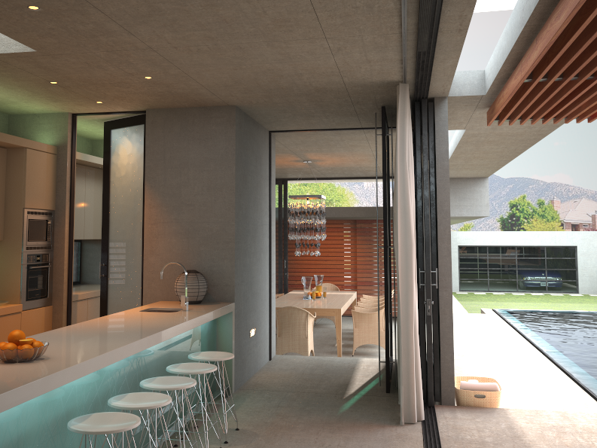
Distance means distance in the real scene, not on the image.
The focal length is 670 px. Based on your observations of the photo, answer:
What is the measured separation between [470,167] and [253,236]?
7215 mm

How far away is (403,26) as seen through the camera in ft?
14.1

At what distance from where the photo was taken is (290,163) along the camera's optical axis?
12689mm

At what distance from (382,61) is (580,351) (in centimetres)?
817

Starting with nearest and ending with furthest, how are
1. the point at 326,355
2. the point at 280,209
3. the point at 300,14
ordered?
the point at 300,14 < the point at 326,355 < the point at 280,209

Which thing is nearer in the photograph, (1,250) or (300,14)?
(300,14)

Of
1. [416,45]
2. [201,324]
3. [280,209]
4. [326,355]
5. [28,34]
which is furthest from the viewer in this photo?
[280,209]

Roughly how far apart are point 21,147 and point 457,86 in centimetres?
443

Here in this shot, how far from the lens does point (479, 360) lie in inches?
415

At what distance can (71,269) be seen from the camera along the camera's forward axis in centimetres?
732

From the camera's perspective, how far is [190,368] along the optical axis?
4.98m

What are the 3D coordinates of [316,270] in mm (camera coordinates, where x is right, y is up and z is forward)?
(518, -1347, 19588)

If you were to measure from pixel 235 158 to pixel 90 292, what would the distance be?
267 centimetres

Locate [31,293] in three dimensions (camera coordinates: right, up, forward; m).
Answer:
(-2.75, -0.71, 6.80)

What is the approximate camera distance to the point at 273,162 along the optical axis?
29.4 ft

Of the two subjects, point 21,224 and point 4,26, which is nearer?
point 4,26

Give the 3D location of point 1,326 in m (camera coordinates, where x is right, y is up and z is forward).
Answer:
(-2.82, -0.97, 6.28)

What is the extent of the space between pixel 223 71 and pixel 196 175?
5.77 ft

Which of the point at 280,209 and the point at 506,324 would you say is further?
the point at 280,209

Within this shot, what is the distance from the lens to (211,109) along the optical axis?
695 cm

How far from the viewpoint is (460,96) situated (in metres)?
6.55

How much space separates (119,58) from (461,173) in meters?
11.1

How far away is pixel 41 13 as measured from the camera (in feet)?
13.0
